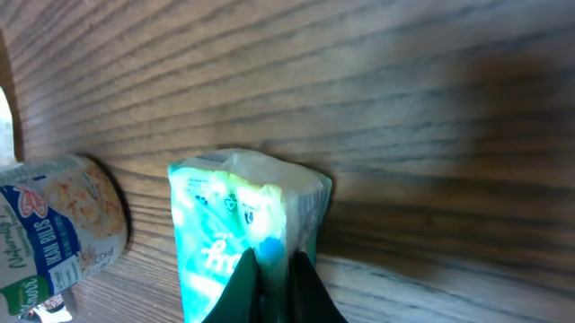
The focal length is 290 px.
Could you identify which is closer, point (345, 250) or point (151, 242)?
point (345, 250)

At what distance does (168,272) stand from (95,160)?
73 mm

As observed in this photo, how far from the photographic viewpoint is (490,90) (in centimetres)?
6.9

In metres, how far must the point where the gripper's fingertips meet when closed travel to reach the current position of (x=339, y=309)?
0.029

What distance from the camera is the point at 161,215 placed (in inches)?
5.59

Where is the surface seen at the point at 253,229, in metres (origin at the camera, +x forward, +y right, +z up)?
(0.081, -0.009, -0.019)

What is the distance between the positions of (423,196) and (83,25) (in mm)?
161

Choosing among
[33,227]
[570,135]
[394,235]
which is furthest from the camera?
[33,227]

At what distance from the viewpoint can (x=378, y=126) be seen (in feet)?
0.272

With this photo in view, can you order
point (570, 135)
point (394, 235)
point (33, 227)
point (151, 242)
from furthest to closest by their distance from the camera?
1. point (151, 242)
2. point (33, 227)
3. point (394, 235)
4. point (570, 135)

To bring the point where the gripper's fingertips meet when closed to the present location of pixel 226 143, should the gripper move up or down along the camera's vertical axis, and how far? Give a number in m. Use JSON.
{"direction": "up", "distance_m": 0.041}

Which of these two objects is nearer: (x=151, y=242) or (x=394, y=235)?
(x=394, y=235)

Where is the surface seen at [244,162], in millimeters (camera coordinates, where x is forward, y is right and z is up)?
(100, -14, -1)

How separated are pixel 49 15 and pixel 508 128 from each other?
19.9 cm

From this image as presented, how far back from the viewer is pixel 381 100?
81 millimetres

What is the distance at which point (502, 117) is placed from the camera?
0.226 feet

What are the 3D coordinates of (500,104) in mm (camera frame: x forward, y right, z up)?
(68, 51, 13)

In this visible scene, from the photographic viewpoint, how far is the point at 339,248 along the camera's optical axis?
9.9cm

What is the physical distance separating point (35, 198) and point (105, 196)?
0.027m

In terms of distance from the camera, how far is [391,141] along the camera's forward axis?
8.2 cm

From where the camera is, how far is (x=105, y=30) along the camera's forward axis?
12.8cm

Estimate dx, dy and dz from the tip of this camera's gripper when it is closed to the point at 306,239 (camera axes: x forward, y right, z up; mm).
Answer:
(-4, 7, 10)

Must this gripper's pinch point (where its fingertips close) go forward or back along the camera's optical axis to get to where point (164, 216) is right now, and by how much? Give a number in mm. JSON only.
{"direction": "forward", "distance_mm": 46}

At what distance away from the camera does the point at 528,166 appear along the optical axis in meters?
0.069

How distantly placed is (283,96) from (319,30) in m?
0.023

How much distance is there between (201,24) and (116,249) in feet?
0.400

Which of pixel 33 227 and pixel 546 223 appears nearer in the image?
pixel 546 223
